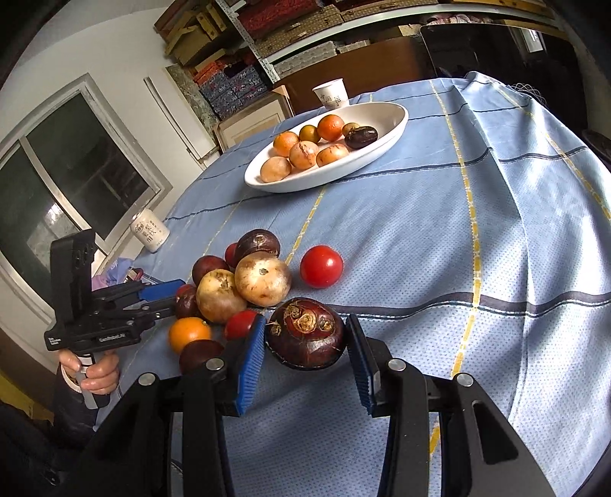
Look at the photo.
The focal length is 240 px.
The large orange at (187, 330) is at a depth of 6.6 in.
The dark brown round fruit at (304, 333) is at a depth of 4.2 in.
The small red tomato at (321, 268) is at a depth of 6.3 in.
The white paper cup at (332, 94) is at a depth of 16.6 in.
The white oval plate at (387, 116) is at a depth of 11.8 in.
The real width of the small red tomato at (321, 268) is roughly 1.2 in.
